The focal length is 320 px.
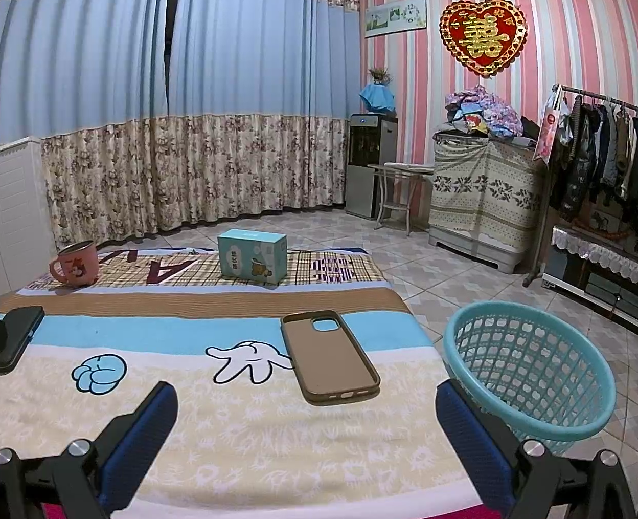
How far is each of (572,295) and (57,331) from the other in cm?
243.5

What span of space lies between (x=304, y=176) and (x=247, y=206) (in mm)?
635

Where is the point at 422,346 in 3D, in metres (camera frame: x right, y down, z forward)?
(0.121, 0.099, 0.344)

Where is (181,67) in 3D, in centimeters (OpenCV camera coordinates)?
(-104.5, -154.1, 197.9)

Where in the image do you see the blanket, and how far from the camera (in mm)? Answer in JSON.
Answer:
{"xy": [253, 440], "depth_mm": 213}

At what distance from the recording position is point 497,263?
191.8 cm

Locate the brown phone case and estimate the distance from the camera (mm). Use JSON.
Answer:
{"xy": [328, 358], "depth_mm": 317}

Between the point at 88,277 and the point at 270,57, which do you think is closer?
the point at 88,277

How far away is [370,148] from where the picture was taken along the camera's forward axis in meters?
2.847

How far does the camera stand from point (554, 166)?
1593 millimetres

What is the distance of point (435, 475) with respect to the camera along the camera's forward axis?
184 mm

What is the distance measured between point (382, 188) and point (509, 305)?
2522mm

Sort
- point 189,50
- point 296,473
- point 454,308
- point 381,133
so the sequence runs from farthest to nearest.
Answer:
point 381,133 > point 189,50 > point 454,308 > point 296,473

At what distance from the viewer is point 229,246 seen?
49.6 cm

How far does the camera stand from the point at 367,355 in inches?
12.88

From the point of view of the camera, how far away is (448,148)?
80.02 inches

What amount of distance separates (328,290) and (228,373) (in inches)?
8.81

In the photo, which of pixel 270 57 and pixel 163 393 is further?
pixel 270 57

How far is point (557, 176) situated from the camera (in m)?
1.657

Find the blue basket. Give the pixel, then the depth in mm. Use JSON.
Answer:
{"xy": [529, 363], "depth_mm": 394}
